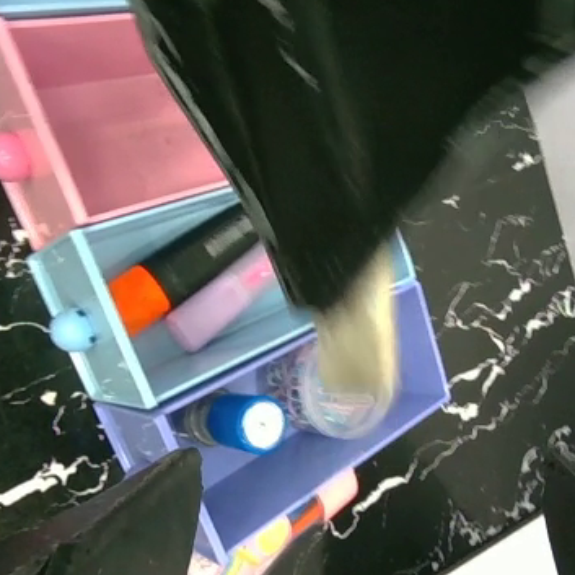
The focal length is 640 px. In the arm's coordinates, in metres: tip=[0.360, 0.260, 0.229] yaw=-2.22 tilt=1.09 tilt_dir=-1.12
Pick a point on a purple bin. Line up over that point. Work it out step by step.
Purple bin: pixel (248, 489)
Going straight down, the gripper lands at: (85, 436)
Error right in the picture ≈ 0.072 m
Error up in the picture ≈ -0.029 m
Picture right, in the arm's axes = (cos(yaw), sin(yaw)) = (cos(-2.22), sin(-2.22)) = (-0.605, -0.797)
Picture up, in the arm's axes = (-sin(yaw), cos(yaw)) = (0.797, -0.605)
Move = error right * picture right + error up * picture up = 0.072 * (-0.605, -0.797) + (-0.029) * (0.797, -0.605) = (-0.067, -0.040) m
Target = tip + move = (0.360, 0.260) + (-0.067, -0.040) = (0.293, 0.220) m
Distance to move = sqrt((-0.067)^2 + (-0.040)^2) = 0.078 m
Already lined up (within 0.02 m)? 0.078 >= 0.02, so no
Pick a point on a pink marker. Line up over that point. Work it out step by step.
Pink marker: pixel (204, 315)
Going straight down, the gripper lands at: (85, 436)
Error right in the picture ≈ 0.050 m
Error up in the picture ≈ 0.061 m
Picture right, in the arm's axes = (cos(yaw), sin(yaw)) = (cos(-2.22), sin(-2.22)) = (-0.605, -0.797)
Picture up, in the arm's axes = (-sin(yaw), cos(yaw)) = (0.797, -0.605)
Move = error right * picture right + error up * picture up = 0.050 * (-0.605, -0.797) + 0.061 * (0.797, -0.605) = (0.018, -0.077) m
Target = tip + move = (0.360, 0.260) + (0.018, -0.077) = (0.378, 0.183) m
Distance to move = sqrt(0.018^2 + (-0.077)^2) = 0.079 m
Already lined up (within 0.02 m)? 0.079 >= 0.02, so no
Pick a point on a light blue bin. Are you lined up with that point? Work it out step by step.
Light blue bin: pixel (139, 372)
Going straight down, the gripper lands at: (85, 436)
Error right in the picture ≈ -0.003 m
Error up in the picture ≈ 0.028 m
Picture right, in the arm's axes = (cos(yaw), sin(yaw)) = (cos(-2.22), sin(-2.22)) = (-0.605, -0.797)
Picture up, in the arm's axes = (-sin(yaw), cos(yaw)) = (0.797, -0.605)
Move = error right * picture right + error up * picture up = -0.003 * (-0.605, -0.797) + 0.028 * (0.797, -0.605) = (0.024, -0.015) m
Target = tip + move = (0.360, 0.260) + (0.024, -0.015) = (0.384, 0.245) m
Distance to move = sqrt(0.024^2 + (-0.015)^2) = 0.028 m
Lined up (within 0.02 m)? 0.028 >= 0.02, so no
